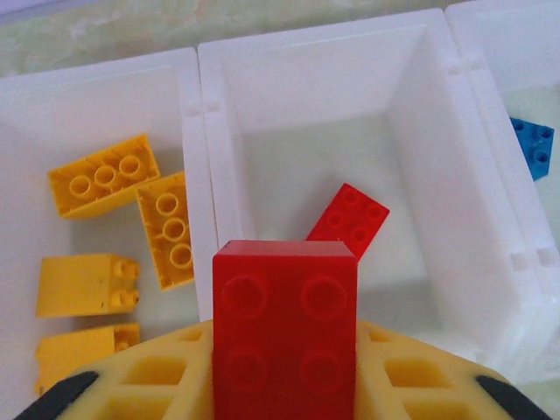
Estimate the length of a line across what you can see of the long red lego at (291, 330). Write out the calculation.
Real size: about 2.7 cm
Endpoints: (214, 330), (355, 331)
Apparent size = sqrt((355 - 214)^2 + (331 - 330)^2) = 141 px
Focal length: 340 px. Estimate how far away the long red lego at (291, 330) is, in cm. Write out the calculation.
Distance = focal length * real size / apparent size = 340 * 2.7 / 141 = 6.5 cm
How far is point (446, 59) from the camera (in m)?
0.158
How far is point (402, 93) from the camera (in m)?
0.199
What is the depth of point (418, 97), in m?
0.183
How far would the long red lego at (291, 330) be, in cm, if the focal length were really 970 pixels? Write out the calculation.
Distance = focal length * real size / apparent size = 970 * 2.7 / 141 = 18.6 cm
